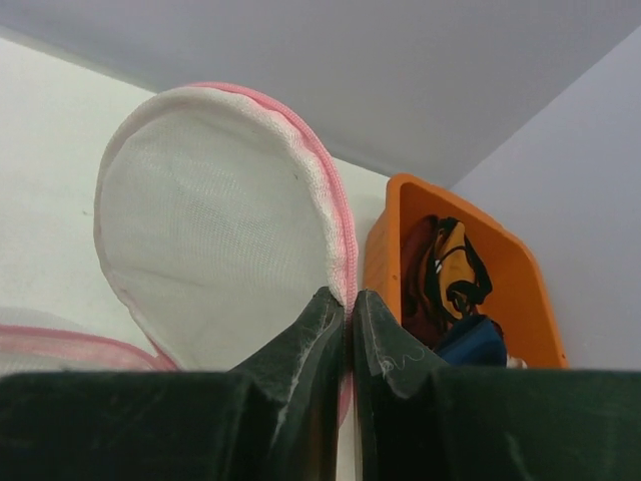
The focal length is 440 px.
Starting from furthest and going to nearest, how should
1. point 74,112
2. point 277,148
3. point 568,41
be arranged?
point 568,41, point 74,112, point 277,148

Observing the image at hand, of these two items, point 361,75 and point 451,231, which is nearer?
point 451,231

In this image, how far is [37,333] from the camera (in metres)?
0.357

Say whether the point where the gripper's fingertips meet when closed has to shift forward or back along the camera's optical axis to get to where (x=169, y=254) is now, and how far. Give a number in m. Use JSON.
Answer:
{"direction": "forward", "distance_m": 0.057}

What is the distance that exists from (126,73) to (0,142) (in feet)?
0.643

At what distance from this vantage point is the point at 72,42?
21.09 inches

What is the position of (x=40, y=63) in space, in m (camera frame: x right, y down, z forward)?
(-0.309, -0.196, 0.501)

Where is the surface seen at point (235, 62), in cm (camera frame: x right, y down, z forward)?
(-11.0, -23.4, 58.0)

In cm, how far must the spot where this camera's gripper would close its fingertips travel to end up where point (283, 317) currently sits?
4.1

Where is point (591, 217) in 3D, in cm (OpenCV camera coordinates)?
(38.4, -3.2, 58.3)

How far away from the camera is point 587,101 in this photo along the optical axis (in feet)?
2.036

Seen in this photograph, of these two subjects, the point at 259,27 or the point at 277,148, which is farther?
the point at 259,27

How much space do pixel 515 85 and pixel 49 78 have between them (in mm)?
617

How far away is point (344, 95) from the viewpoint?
640 mm

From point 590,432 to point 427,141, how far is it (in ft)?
2.457

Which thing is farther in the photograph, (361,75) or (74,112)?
(361,75)

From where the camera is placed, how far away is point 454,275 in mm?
536

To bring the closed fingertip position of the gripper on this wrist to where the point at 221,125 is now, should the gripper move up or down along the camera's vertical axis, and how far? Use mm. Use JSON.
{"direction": "up", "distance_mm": 59}

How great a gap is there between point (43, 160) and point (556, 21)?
63.6 cm

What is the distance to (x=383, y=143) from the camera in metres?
0.731

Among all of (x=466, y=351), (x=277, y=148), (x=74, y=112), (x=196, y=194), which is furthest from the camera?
(x=74, y=112)

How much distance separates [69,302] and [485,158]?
682mm

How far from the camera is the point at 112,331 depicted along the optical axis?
386 mm

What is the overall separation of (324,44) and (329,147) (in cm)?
19.2

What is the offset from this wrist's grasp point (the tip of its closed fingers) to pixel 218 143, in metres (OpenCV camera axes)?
(-0.046, -0.054, 0.017)

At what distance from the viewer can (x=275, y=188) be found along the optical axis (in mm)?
159

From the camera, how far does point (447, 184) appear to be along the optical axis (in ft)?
2.766
